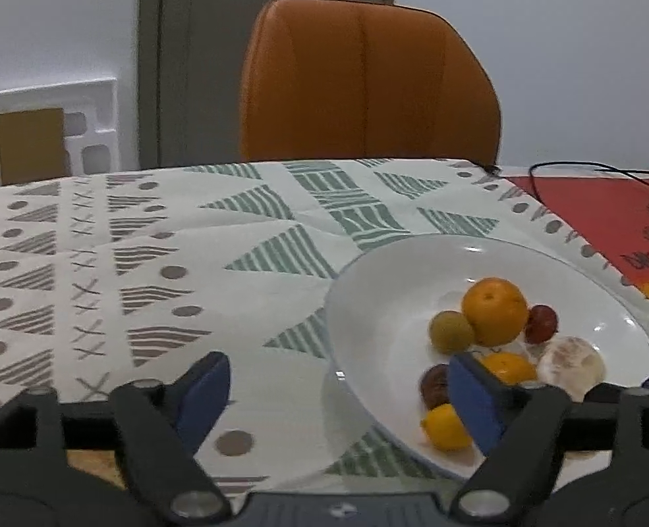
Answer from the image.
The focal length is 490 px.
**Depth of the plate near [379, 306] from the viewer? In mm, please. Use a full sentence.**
The plate near [379, 306] is at a depth of 294 millimeters.

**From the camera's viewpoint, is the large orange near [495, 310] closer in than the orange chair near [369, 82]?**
Yes

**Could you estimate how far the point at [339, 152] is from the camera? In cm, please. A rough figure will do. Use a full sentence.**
The estimated depth of the point at [339, 152] from the camera is 76 centimeters.

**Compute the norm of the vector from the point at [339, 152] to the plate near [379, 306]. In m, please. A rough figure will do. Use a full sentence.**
The plate near [379, 306] lies at a distance from the point at [339, 152] of about 0.51 meters.

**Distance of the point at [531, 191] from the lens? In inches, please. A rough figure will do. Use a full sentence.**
The point at [531, 191] has a depth from the camera of 21 inches.

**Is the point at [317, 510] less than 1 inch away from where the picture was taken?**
No

